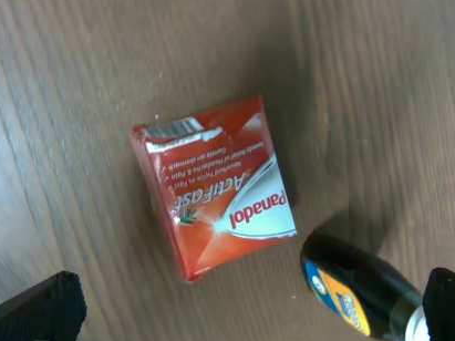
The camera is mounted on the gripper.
- To tow the bottle at column 361, row 288 toward the nearer side edge of the picture, do you pull it left? Return JSON.
- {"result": "no"}
- If the gripper's lateral error is its position minus the bottle at column 361, row 288's, with leftward positive in the camera view, is that error negative or positive? Return JSON.
- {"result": "positive"}
